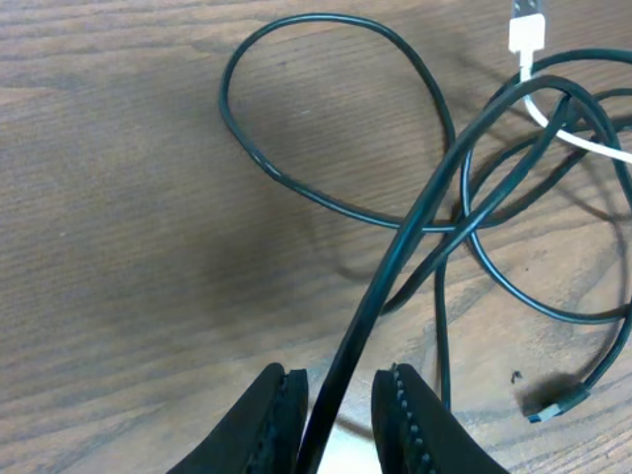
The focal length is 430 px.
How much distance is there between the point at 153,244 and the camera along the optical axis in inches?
8.91

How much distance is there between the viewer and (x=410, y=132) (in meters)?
0.255

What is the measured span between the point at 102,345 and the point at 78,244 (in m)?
0.053

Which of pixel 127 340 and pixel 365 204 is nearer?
pixel 127 340

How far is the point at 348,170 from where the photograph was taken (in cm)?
24.6

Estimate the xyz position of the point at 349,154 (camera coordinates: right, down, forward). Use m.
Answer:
(0.020, -0.048, 0.249)

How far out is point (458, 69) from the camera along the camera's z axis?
0.889 feet

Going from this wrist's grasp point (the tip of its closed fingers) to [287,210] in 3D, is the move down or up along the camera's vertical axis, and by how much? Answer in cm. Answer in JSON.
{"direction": "up", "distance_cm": 4.9}

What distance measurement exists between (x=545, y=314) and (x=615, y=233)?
0.238ft

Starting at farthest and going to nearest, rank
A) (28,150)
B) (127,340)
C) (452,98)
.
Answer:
(452,98) → (28,150) → (127,340)

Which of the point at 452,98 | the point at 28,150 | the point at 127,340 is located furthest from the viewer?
the point at 452,98

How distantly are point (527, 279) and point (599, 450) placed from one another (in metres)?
0.095

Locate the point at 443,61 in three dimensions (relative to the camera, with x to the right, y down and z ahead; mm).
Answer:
(82, -114, 271)

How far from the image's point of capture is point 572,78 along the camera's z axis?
0.909 ft

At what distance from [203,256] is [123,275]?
0.132 feet

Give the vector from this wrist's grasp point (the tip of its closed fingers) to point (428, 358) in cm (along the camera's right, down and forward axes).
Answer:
(5.4, 3.0, 12.6)

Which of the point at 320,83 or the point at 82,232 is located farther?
the point at 320,83

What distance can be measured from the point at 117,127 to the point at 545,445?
0.937 feet

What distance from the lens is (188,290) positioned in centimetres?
22.1

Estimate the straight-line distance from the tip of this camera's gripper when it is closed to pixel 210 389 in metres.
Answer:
0.133

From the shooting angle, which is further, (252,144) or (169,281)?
(252,144)

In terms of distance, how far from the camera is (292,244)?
232 millimetres

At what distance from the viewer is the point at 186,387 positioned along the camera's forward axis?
209 millimetres

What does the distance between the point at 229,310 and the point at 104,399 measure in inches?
2.73

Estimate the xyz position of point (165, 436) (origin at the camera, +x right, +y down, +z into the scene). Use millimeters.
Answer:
(-70, 93, 203)

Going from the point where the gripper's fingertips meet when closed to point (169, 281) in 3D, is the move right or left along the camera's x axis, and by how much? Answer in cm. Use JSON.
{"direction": "left", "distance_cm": 7.9}

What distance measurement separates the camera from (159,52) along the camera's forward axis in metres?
0.257
